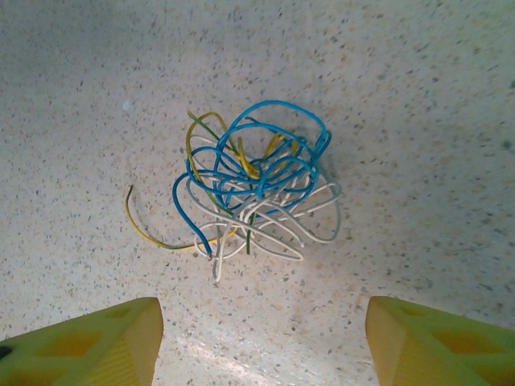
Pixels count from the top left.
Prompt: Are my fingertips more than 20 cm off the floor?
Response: no

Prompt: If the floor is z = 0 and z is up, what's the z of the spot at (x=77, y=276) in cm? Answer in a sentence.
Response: Its height is 0.0 cm.

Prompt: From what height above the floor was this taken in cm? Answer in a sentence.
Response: It's 17.8 cm up.

